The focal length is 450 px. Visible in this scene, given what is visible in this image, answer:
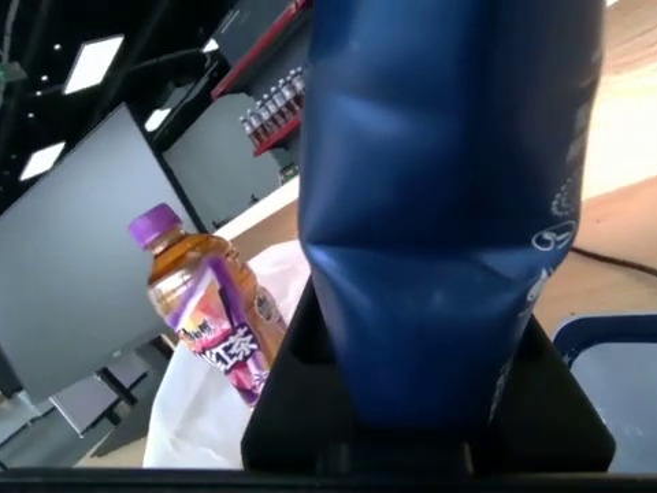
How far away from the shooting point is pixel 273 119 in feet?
8.075

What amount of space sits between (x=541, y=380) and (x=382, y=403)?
3.0 cm

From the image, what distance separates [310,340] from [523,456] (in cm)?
4.1

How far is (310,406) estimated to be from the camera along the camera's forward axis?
71 millimetres

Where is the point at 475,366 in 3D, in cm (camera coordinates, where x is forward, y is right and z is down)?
(5.9, 2.0, 1.6)

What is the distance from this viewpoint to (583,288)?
33.8 cm

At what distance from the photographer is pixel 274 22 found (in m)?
2.286

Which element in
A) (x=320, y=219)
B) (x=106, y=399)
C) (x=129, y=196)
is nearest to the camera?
(x=320, y=219)

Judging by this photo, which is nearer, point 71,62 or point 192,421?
point 192,421

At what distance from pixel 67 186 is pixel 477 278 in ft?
2.360

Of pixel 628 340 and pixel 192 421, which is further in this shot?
pixel 192 421

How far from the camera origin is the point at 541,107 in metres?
0.045

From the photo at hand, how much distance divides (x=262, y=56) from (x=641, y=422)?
8.305ft

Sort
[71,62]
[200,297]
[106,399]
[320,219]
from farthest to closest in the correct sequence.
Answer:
1. [71,62]
2. [106,399]
3. [200,297]
4. [320,219]

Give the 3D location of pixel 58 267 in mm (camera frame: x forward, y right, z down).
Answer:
(717, -404, 32)

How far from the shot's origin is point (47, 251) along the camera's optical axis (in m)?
0.713

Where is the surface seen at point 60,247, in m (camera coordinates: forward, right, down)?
(0.700, -0.390, 0.001)

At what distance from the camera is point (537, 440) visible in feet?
0.206

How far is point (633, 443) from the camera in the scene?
13.3 cm

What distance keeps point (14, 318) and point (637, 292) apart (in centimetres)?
88.5

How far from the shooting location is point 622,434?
0.451ft

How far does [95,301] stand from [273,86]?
78.03 inches
